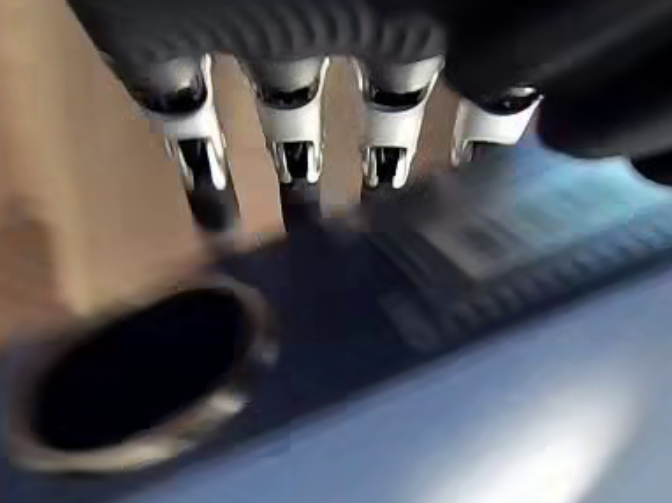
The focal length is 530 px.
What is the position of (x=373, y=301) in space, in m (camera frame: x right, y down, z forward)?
(0.007, 0.009, 0.097)

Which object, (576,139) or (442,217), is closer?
(576,139)

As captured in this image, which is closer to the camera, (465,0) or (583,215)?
(465,0)

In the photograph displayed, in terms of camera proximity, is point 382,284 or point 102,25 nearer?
point 102,25

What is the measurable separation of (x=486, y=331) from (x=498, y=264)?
0.018 metres

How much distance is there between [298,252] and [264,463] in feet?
0.163

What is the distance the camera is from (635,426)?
0.395 ft

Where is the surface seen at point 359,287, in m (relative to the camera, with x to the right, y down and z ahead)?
(0.005, 0.007, 0.102)

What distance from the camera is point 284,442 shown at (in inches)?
3.17

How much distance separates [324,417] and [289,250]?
0.047 meters

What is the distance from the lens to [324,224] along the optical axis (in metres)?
0.128

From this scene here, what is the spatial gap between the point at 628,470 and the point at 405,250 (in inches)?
3.53

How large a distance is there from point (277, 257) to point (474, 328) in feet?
0.161

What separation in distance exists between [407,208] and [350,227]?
14 millimetres

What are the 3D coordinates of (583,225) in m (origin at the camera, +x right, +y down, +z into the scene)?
(0.048, -0.005, 0.104)

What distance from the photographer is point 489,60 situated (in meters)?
0.054

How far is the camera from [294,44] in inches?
2.69

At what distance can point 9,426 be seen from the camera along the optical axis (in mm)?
103

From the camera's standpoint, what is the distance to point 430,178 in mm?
134

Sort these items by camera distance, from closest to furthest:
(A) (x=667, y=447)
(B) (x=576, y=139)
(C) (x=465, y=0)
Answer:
(C) (x=465, y=0) → (B) (x=576, y=139) → (A) (x=667, y=447)

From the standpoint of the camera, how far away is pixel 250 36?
0.066 meters

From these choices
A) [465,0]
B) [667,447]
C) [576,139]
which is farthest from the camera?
[667,447]

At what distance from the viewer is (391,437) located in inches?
3.58
